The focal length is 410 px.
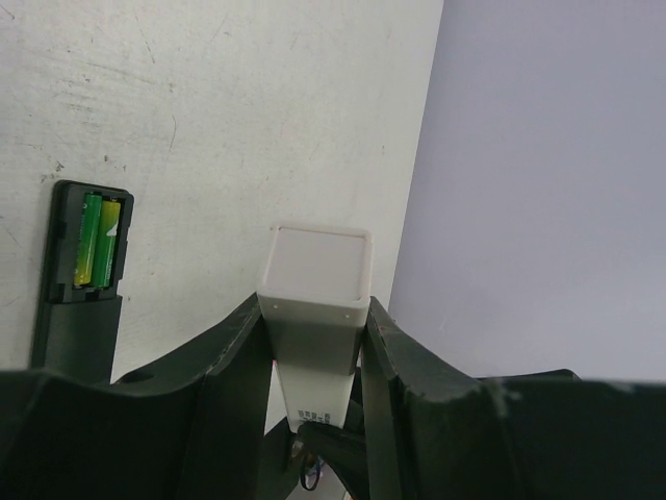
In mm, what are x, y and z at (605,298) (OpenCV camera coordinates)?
(453, 72, 668)

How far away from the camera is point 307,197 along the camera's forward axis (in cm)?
39.8

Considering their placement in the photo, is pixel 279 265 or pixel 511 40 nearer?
pixel 279 265

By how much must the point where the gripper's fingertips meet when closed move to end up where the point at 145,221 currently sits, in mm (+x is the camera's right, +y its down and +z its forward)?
(-100, -36, 81)

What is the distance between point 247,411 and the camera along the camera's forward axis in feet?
0.332

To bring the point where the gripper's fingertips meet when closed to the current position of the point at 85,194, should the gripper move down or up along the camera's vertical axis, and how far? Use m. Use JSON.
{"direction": "up", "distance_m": 0.045}

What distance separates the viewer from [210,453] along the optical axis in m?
0.073

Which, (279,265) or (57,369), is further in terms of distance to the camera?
(57,369)

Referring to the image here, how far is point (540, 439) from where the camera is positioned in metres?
0.031

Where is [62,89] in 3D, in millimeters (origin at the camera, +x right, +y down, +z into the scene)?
(-116, -72, 175)

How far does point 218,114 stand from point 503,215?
1.928 ft

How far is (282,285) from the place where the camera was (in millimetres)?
106

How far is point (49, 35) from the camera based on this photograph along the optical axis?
0.166 m

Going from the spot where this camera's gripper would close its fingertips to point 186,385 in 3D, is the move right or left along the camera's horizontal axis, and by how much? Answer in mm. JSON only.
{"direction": "left", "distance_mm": 18}

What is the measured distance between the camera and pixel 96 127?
19.3 centimetres

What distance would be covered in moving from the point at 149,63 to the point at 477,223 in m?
0.636

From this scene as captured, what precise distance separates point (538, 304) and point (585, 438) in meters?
0.767

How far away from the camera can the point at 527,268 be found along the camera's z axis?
710 millimetres

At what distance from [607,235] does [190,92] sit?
0.674m

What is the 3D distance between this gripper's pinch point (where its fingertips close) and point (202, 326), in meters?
0.176

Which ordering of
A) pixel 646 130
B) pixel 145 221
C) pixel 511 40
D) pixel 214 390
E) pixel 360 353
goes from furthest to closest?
pixel 511 40, pixel 646 130, pixel 145 221, pixel 360 353, pixel 214 390

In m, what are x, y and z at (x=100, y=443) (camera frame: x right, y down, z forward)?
(-0.026, 0.021, 0.045)

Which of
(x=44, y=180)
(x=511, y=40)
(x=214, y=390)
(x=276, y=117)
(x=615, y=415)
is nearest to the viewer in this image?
(x=615, y=415)

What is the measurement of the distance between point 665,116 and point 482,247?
324 mm

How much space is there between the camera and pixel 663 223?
0.619 metres

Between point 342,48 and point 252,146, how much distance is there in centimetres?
16.7

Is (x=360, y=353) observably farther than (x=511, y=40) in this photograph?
No
